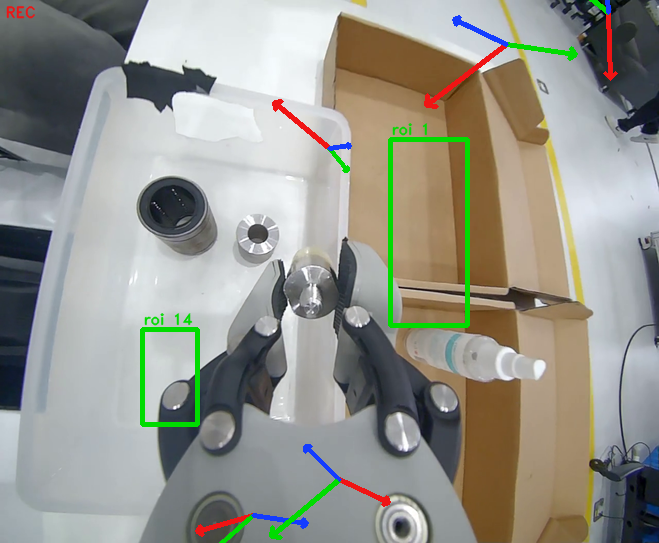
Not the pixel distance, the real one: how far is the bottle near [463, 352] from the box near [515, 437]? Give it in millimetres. 140
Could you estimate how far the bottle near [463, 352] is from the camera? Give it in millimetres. 215
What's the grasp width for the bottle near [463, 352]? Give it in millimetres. 40
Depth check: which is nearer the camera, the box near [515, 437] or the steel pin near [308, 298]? steel pin
